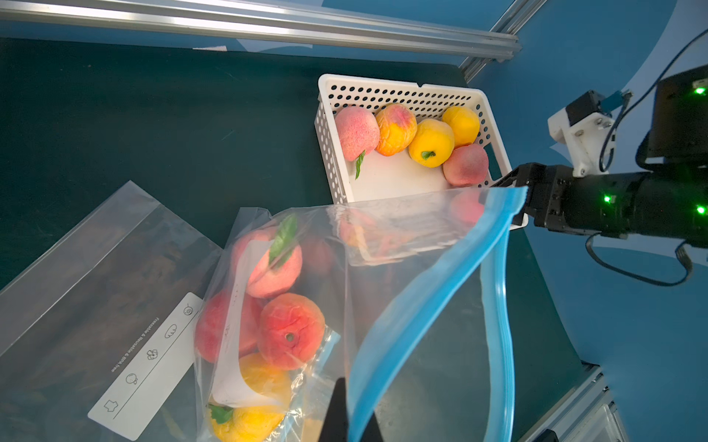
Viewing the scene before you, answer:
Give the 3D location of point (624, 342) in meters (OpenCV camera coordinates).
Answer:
(0.526, 0.187, 0.472)

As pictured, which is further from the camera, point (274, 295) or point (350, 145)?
point (350, 145)

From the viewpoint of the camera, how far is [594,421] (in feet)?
1.620

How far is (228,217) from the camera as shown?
0.326 metres

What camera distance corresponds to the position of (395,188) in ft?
1.425

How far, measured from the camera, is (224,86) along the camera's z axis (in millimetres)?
360

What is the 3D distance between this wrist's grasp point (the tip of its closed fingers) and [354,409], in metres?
0.021

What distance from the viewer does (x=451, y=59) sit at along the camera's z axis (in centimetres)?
55.4

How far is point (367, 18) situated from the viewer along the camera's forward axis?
1.324 feet

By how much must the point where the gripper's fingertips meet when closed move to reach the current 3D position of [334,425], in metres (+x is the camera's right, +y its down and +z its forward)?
(-0.004, -0.002, -0.027)

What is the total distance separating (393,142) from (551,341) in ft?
1.622

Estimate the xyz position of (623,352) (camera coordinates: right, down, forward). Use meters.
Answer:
(0.529, 0.206, 0.476)

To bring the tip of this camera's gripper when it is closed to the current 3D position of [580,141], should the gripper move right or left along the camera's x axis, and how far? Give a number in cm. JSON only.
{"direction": "right", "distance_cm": 25.7}

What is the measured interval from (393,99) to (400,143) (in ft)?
0.226

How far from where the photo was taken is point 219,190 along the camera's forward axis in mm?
329

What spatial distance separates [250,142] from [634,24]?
59.1 cm

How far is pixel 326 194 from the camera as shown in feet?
1.261

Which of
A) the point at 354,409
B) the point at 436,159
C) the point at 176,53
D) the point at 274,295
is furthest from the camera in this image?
the point at 436,159

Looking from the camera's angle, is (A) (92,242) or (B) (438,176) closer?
(A) (92,242)

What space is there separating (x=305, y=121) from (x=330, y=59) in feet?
0.452

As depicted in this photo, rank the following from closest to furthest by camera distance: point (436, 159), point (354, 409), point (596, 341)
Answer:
point (354, 409)
point (436, 159)
point (596, 341)

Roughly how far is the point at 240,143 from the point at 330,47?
22.9cm

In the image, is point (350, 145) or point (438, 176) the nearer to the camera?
point (350, 145)

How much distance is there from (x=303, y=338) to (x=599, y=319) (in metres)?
0.607

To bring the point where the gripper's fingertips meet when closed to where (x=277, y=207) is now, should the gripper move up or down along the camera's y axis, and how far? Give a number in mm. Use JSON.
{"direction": "up", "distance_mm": 90}

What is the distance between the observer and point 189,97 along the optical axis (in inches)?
13.36

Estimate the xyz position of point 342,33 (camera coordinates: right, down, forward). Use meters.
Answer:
(-0.011, -0.303, 0.392)
